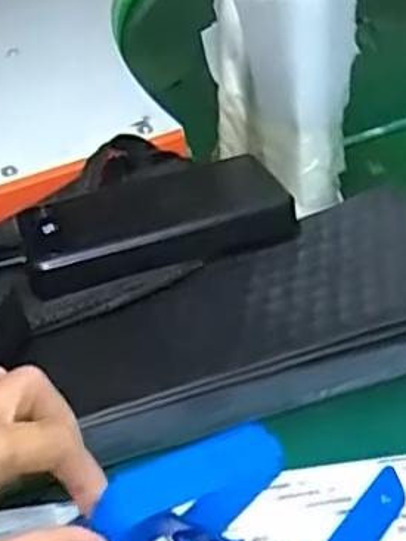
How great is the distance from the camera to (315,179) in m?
0.514

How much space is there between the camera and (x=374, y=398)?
1.483 feet

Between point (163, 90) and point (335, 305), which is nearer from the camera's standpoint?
point (335, 305)

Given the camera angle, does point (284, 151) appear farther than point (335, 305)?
Yes

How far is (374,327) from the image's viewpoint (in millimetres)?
413

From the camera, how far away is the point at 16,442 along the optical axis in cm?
28.7

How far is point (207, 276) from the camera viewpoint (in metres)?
0.457

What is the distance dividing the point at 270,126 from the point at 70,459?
27.3 cm

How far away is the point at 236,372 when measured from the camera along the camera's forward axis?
1.306ft

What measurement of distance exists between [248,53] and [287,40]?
38mm

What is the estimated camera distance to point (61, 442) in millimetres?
300

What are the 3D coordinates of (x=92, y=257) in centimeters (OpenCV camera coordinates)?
(-6.0, -0.8, 44.7)

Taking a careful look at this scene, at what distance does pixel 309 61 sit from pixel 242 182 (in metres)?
0.082

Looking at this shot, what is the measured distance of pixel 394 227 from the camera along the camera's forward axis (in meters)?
0.470

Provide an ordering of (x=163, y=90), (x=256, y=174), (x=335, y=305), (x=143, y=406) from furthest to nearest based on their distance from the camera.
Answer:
(x=163, y=90), (x=256, y=174), (x=335, y=305), (x=143, y=406)

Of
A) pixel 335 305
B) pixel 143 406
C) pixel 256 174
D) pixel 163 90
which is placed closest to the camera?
pixel 143 406

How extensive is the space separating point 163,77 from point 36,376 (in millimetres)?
526

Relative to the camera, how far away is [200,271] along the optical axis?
1.506 feet

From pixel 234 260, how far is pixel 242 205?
0.031m

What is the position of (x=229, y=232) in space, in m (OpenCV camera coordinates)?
(0.015, -0.022, 0.464)

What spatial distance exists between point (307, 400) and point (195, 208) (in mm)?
120

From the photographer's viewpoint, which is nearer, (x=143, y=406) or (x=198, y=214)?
(x=143, y=406)

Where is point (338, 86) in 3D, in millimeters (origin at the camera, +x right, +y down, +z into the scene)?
(81, -110, 484)
